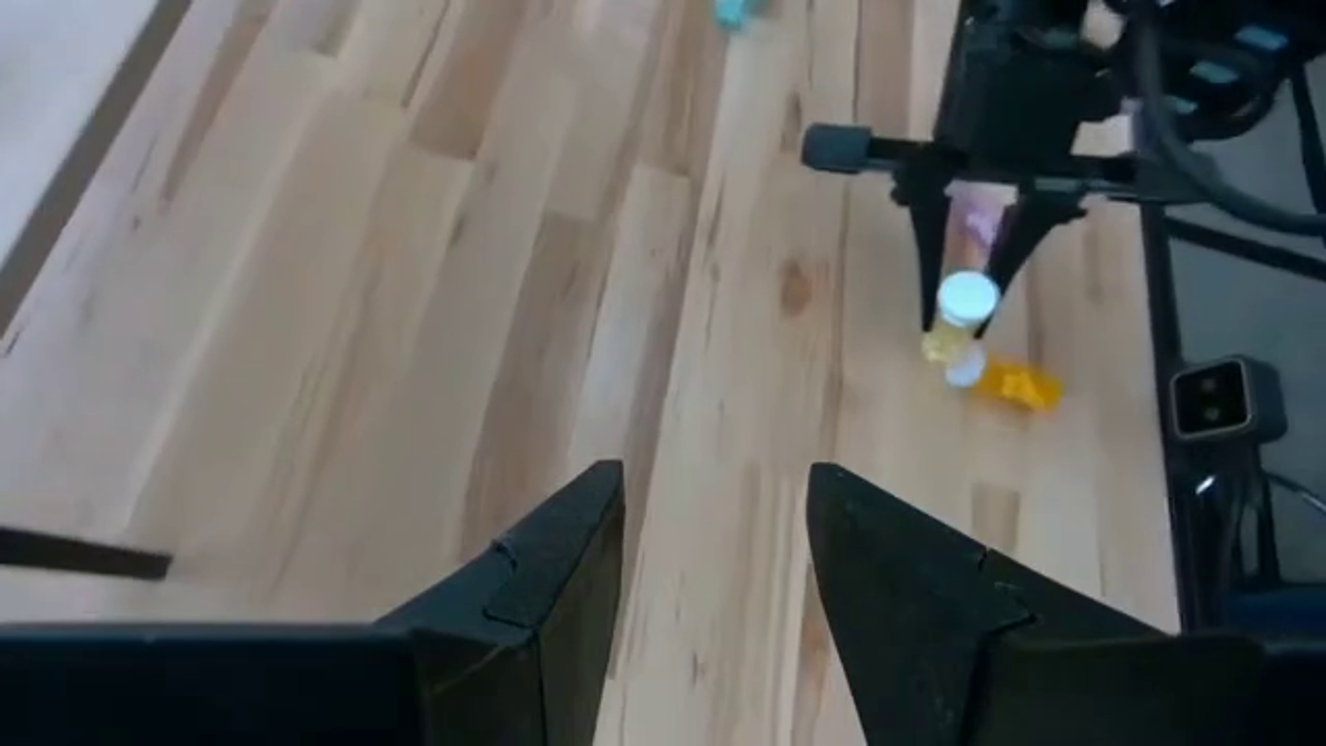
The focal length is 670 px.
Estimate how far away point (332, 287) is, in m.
0.34
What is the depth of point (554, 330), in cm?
36.1
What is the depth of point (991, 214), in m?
0.44
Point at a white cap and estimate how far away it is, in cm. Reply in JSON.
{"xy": [968, 291], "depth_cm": 34.7}
